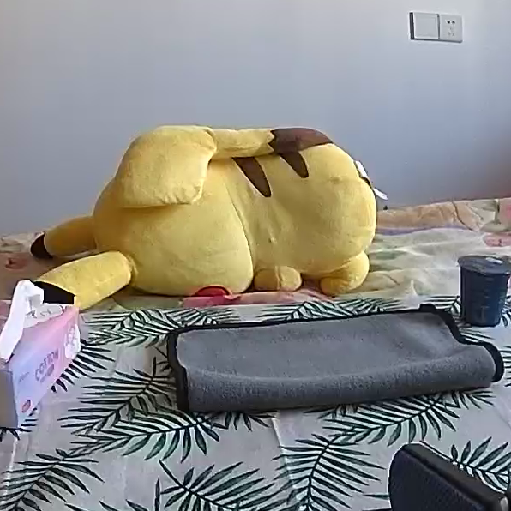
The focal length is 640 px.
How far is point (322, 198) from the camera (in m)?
0.817
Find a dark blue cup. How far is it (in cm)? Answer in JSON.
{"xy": [484, 275], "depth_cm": 63.5}
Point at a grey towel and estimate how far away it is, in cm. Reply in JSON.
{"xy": [299, 364], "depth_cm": 56.7}
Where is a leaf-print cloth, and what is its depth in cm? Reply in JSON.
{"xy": [128, 507], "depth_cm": 40.2}
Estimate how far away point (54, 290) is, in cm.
73.1
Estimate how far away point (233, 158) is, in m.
0.843
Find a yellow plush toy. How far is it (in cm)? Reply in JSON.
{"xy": [199, 206], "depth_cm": 80.1}
